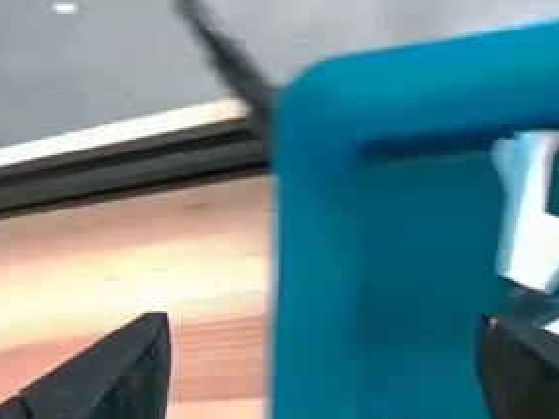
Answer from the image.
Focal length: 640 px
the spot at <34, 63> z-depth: 66.2 in
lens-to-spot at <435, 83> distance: 8.7 in
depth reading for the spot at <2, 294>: 12.2 in
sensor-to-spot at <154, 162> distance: 11.6 in
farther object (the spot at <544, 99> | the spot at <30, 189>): the spot at <30, 189>
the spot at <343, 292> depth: 9.5 in
